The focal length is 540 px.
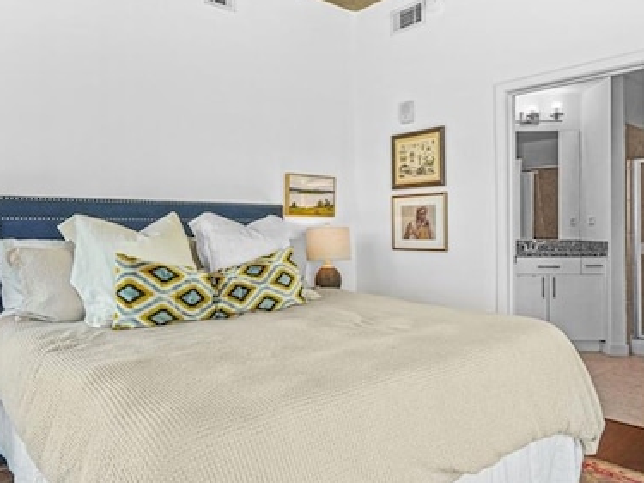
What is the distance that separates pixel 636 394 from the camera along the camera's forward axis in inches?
145

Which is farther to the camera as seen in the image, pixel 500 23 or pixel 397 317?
pixel 500 23

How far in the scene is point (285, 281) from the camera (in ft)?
9.87

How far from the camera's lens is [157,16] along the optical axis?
3648mm

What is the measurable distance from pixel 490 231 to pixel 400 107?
1.31 m

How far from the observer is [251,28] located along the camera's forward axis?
4.12 m

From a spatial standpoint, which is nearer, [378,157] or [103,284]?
[103,284]

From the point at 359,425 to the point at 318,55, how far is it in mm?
3722

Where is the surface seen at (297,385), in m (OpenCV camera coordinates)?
(-0.06, 0.40, 1.51)

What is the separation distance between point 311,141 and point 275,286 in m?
1.89

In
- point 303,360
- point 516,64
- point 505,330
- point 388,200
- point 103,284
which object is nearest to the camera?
point 303,360

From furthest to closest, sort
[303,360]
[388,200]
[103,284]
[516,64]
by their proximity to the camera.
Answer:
1. [388,200]
2. [516,64]
3. [103,284]
4. [303,360]

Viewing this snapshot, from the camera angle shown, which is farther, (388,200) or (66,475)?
(388,200)

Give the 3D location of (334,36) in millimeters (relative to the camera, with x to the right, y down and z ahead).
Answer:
(113, -1755, 4661)

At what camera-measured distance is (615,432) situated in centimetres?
304

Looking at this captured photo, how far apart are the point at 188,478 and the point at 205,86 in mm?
3213

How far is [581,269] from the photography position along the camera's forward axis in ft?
16.2

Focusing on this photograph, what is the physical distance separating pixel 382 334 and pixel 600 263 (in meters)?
3.69

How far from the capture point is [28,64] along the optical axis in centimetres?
315

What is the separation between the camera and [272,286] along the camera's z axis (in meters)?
2.93

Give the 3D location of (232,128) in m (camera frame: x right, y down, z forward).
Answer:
(-0.65, -0.83, 4.02)

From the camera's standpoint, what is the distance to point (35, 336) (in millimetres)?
2314

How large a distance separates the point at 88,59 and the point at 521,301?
4104 millimetres
